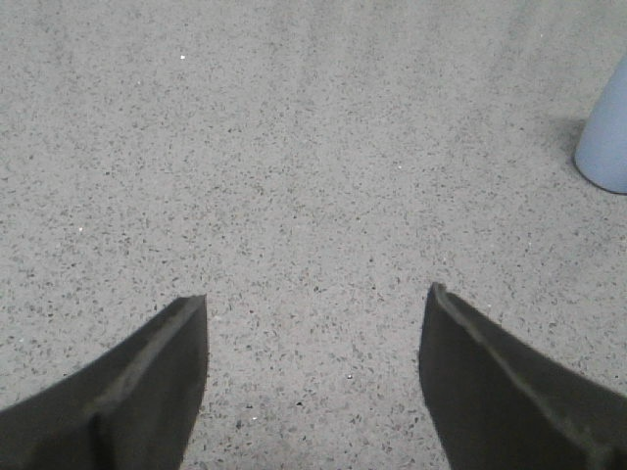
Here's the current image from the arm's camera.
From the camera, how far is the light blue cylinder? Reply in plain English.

Its depth is about 35.1cm.

